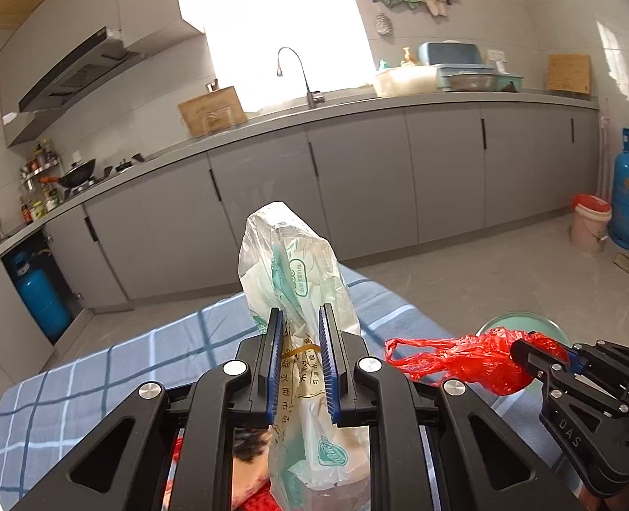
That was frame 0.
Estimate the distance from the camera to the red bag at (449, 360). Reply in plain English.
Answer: Its depth is about 17.3cm.
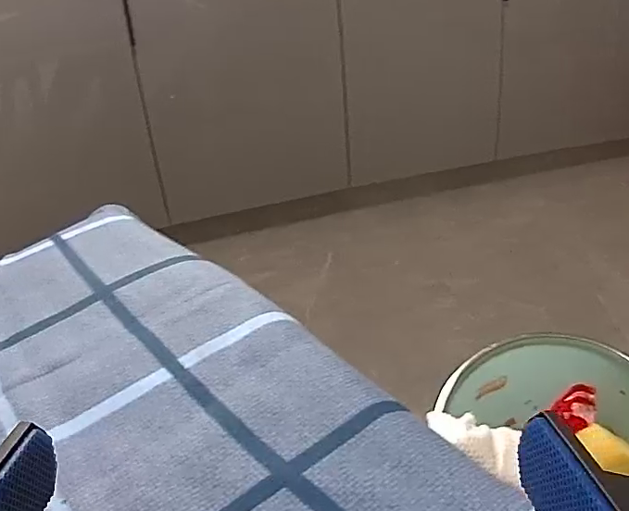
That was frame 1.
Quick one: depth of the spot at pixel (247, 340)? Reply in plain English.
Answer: Looks like 35.5cm.
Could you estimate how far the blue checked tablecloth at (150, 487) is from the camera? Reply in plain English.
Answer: Estimated at 26.9cm.
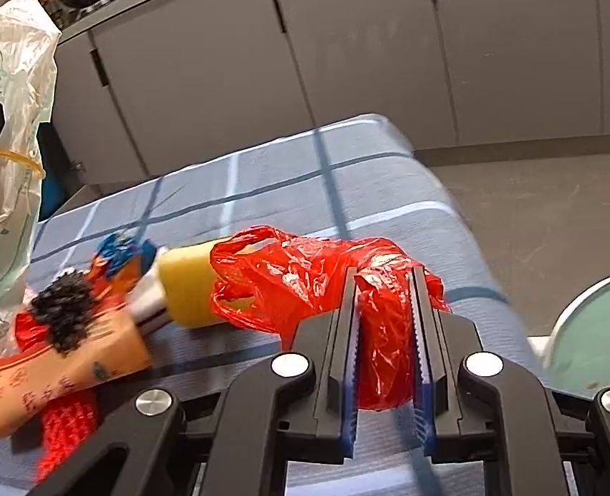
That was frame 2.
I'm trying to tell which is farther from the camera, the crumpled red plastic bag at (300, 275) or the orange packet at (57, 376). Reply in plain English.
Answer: My answer is the orange packet.
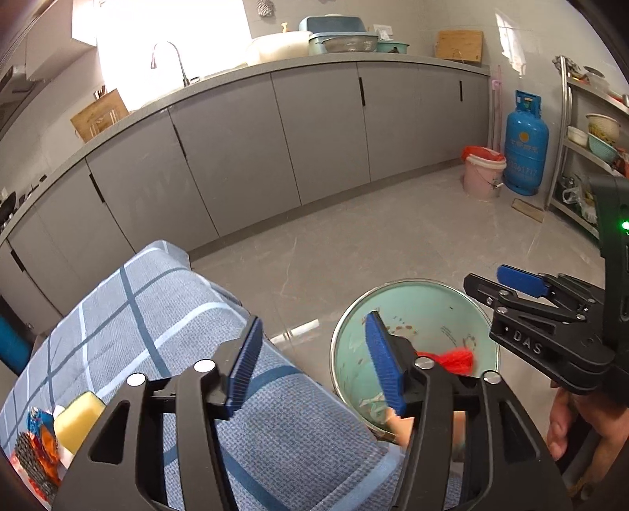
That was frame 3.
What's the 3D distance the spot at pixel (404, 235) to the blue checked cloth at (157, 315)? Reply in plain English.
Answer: Approximately 98.2cm.
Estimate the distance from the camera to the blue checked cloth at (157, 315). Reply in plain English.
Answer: 22.2cm.
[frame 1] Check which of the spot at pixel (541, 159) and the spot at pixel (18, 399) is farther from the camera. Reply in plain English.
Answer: The spot at pixel (541, 159) is more distant.
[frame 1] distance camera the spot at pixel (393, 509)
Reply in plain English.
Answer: That's 25.0cm.
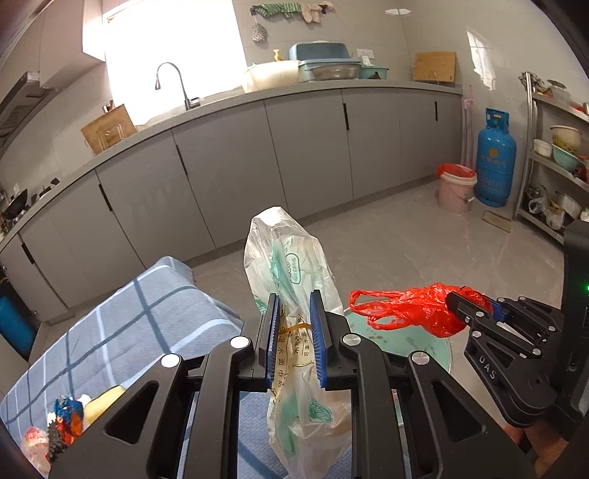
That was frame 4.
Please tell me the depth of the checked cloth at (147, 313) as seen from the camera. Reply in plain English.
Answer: It's 29.0cm away.
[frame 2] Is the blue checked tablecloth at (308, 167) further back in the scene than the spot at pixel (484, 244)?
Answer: no
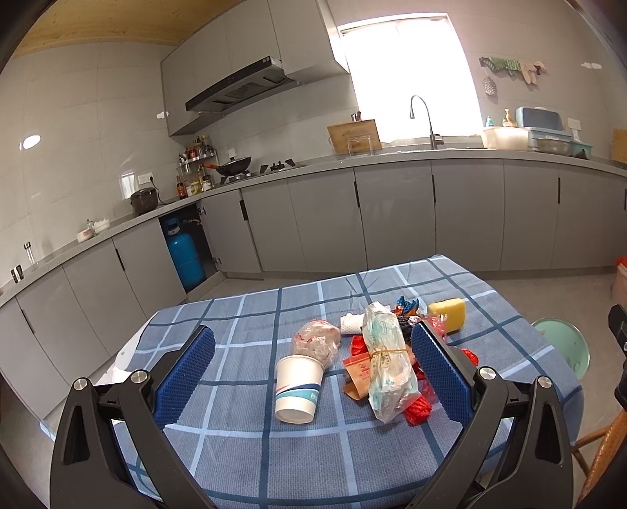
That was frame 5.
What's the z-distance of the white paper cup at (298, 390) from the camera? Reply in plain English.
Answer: About 28.1cm.
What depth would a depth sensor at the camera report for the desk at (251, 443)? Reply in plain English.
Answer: 25.2cm from the camera.
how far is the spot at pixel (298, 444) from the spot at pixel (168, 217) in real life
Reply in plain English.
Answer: I'd say 193.7cm.
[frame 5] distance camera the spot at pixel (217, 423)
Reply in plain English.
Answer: I'd say 28.6cm.
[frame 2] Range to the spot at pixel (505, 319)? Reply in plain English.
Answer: Depth: 24.1cm.
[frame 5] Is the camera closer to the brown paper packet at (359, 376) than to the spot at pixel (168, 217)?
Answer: yes
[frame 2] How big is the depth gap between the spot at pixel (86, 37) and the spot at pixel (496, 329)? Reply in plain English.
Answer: The spot at pixel (86, 37) is 115.9cm farther back.
